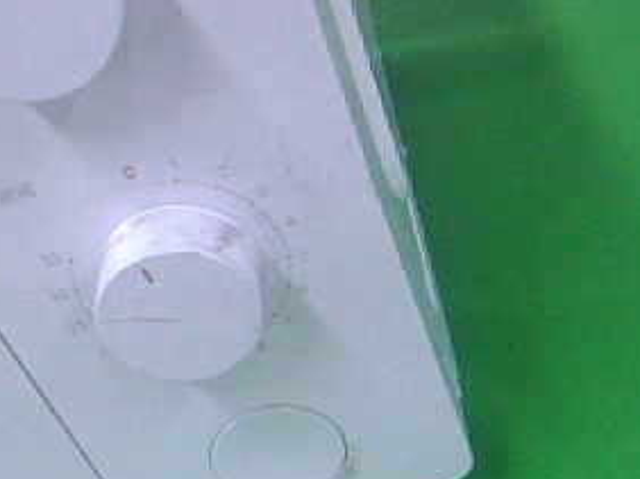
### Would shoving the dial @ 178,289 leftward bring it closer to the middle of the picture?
no

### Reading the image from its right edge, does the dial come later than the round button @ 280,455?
yes

